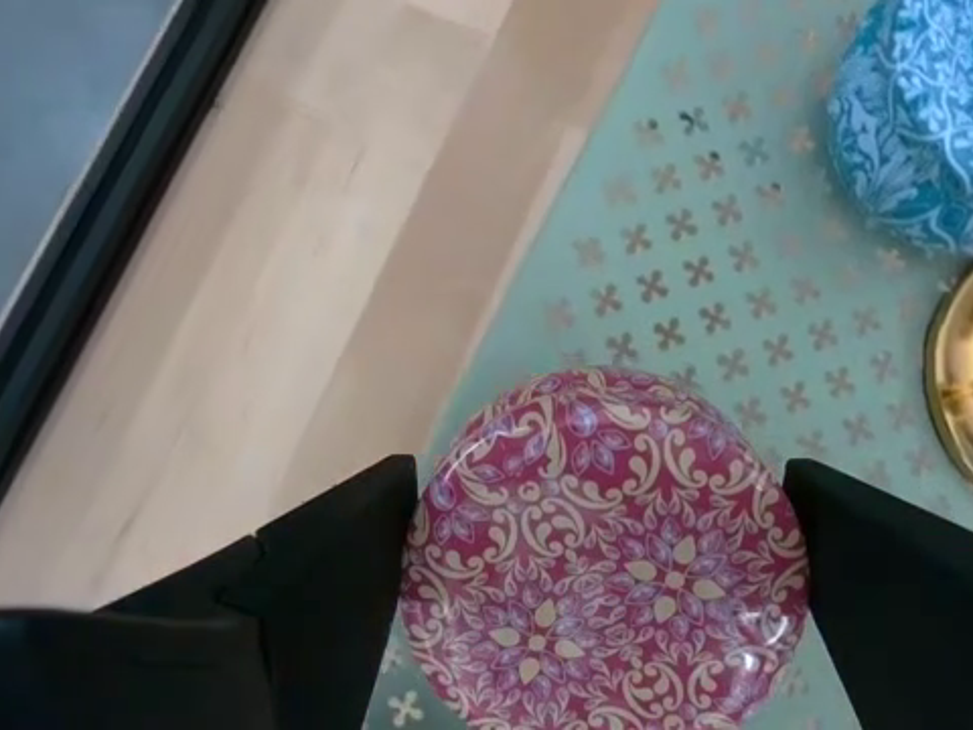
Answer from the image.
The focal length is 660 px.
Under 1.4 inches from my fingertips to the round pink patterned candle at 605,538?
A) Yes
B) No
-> A
